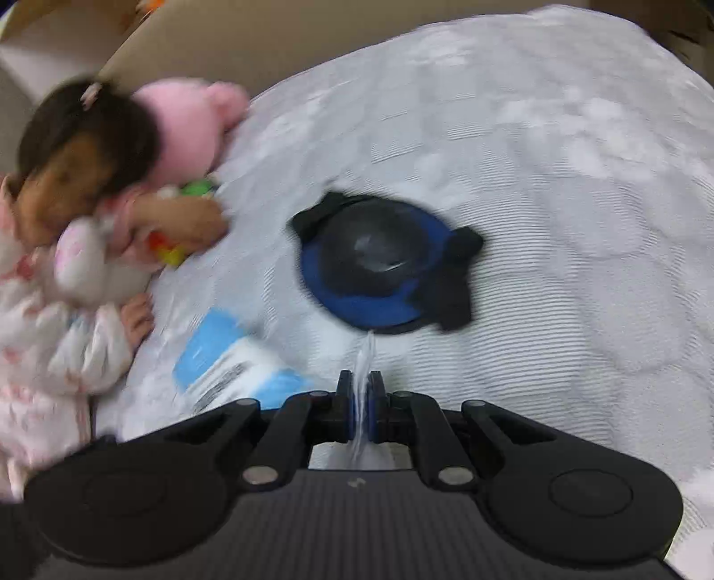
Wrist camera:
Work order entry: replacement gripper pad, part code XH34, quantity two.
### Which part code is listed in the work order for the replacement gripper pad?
Part code XH34

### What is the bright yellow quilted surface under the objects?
The quilted surface is not bright yellow; it is a pale grey or white.

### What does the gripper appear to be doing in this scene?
It seems to be reaching toward items lying on a bed or mattress, perhaps to pick one up.

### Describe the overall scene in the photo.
A black gripper extends over a pale, quilted surface that looks like a bed. A round black and blue object and a blue and white packet lie on it. At the left, a dark-haired child in light patterned clothing is beside some soft, colorful items.

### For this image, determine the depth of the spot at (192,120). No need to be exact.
15 inches

